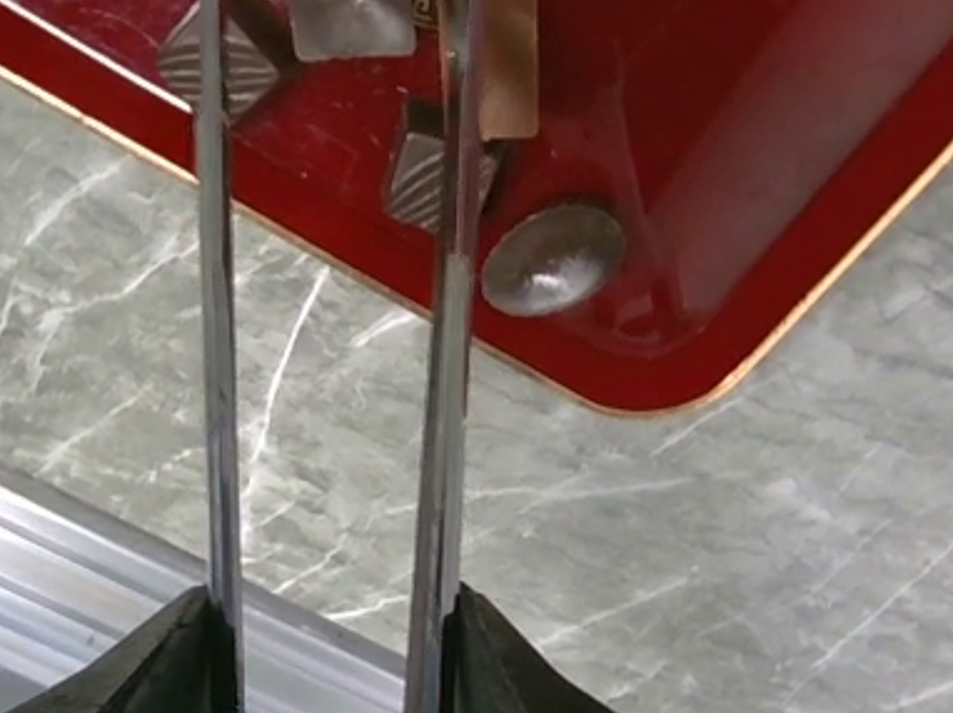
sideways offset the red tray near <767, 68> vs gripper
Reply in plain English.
Around 0.095 m right.
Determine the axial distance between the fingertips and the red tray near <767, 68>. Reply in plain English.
0.136 m more.
